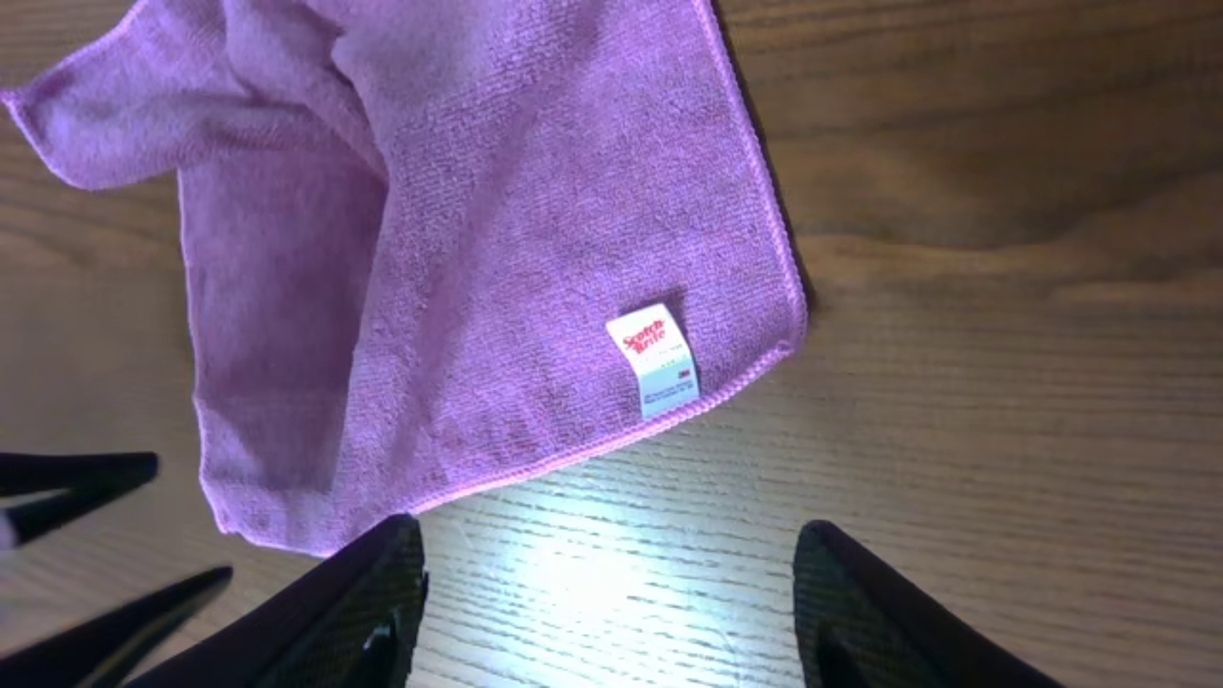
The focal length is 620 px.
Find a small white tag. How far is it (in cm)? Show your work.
Location: (646, 335)
Edge pixels: (637, 312), (675, 405)
Apparent span = √((675 − 637)² + (405 − 312)²) = 100 px
True span ≈ 3.4 cm
Depth = focal length × true span / apparent span = 620 × 3.4 / 100 = 21.1 cm
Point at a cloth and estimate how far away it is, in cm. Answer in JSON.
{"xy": [472, 174], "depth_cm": 19.9}
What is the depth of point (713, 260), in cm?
19.9
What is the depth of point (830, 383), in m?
0.19
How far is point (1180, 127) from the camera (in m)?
0.16
